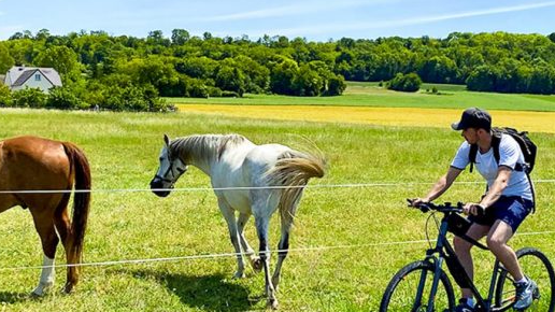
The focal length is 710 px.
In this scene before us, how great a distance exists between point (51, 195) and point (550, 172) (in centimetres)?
1958

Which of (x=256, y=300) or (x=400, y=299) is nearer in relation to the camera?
(x=400, y=299)

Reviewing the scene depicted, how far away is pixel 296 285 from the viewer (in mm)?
8594

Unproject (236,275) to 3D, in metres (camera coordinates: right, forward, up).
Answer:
(-0.51, 9.07, -1.51)

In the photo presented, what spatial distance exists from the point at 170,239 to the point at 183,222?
1.59 meters

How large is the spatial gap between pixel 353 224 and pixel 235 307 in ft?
18.9

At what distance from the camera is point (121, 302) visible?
7861mm

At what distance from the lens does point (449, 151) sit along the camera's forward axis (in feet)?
102

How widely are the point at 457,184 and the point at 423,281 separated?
14195mm

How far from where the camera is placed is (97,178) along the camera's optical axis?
20.7 metres

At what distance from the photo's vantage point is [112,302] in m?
7.85

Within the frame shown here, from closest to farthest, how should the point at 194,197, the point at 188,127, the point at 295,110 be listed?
the point at 194,197 < the point at 188,127 < the point at 295,110

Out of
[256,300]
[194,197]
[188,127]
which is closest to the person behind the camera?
[256,300]

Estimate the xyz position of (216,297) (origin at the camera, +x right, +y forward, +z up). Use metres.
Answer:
(-0.68, 8.17, -1.60)

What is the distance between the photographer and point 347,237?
39.4 ft

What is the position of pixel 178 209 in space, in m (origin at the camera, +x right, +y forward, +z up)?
(-2.02, 14.87, -1.09)

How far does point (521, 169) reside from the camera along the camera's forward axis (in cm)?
593

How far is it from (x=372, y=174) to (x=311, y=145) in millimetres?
14241

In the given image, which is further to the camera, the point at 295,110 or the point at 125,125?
the point at 295,110

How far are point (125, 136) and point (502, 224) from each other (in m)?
30.7

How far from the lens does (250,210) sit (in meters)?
8.57

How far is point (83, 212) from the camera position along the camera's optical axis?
8.46 m

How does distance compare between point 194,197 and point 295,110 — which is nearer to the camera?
point 194,197
